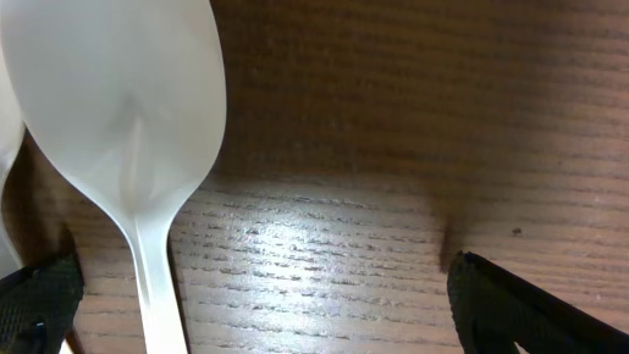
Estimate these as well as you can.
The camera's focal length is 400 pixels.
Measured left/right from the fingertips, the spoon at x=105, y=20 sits 1.0in left.
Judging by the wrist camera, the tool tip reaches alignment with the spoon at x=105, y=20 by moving up.
